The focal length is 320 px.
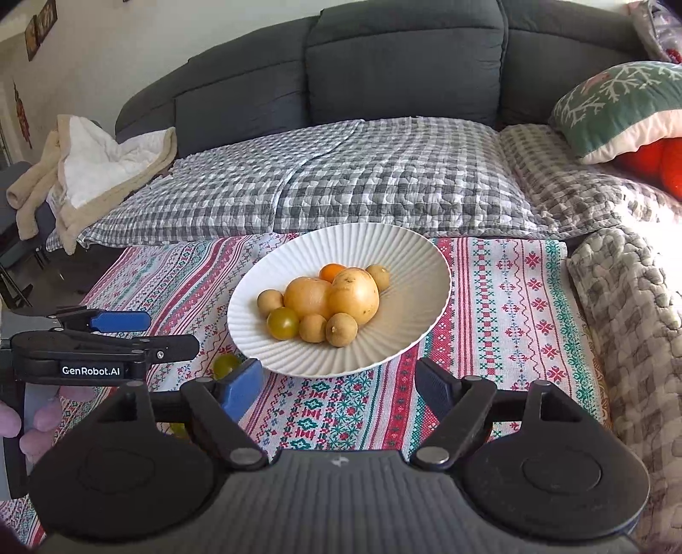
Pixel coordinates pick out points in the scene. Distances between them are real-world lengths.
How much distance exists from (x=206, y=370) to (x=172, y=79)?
133.5 cm

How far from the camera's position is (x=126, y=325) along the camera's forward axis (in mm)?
232

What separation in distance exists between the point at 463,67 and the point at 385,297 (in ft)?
2.262

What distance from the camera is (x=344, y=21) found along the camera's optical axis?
0.693 meters

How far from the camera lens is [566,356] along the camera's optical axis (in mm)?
213

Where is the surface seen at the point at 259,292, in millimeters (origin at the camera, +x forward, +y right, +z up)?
(324, -82, -2)

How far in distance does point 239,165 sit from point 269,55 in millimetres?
555

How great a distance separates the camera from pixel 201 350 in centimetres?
31.3

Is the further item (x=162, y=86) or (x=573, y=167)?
(x=162, y=86)

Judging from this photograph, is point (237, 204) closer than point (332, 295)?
No

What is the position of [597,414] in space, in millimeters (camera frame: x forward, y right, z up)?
(161, 191, -92)

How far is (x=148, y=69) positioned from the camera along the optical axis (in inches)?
41.88

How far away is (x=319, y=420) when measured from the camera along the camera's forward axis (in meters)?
0.230

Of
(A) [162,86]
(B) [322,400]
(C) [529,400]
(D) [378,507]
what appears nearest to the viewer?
(D) [378,507]

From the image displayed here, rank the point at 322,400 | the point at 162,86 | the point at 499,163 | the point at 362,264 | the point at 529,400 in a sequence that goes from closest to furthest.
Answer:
the point at 529,400
the point at 322,400
the point at 362,264
the point at 499,163
the point at 162,86

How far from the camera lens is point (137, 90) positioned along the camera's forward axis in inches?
44.87

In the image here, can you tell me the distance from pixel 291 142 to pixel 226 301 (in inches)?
20.93

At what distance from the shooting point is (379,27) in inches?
25.24

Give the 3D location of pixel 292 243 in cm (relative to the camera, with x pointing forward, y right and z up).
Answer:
(36.7, -5.4, 5.4)

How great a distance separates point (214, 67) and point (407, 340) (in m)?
1.212

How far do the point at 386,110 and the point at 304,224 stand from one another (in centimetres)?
51.9

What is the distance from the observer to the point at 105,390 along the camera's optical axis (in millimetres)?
285

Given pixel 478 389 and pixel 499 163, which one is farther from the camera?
pixel 499 163
